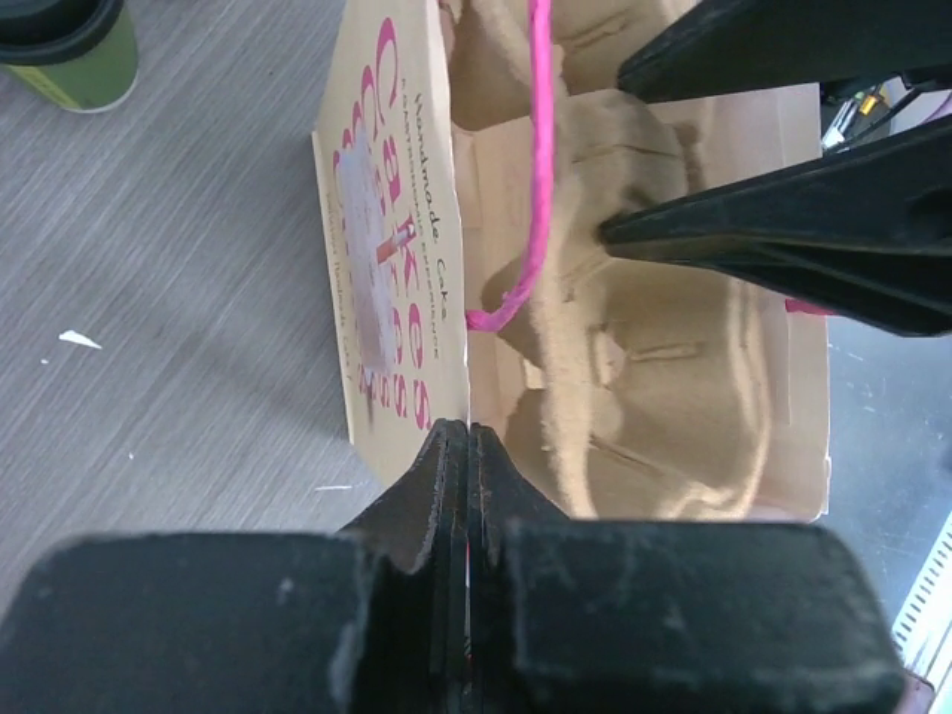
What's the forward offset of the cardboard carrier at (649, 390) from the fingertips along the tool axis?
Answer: 3.3 centimetres in the pointing direction.
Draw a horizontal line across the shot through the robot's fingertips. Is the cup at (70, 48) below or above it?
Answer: The cup at (70, 48) appears above the robot's fingertips in the shot.
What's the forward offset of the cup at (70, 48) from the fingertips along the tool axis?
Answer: 17.8 centimetres in the pointing direction.
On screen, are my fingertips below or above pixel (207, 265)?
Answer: In the frame, the fingertips are below pixel (207, 265).
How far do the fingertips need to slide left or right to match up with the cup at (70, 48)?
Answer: Just about 16.7 centimetres to the left.
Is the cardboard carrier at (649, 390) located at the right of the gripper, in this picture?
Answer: Yes.
